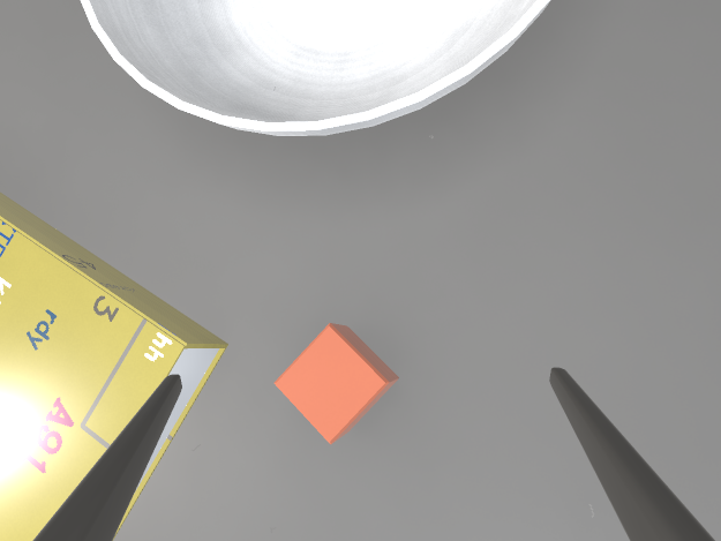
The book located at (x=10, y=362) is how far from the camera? 7.4 in
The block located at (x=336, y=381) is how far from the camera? 6.6 in
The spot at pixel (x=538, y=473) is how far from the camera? 7.0 in
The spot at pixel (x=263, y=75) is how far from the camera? 8.3 in
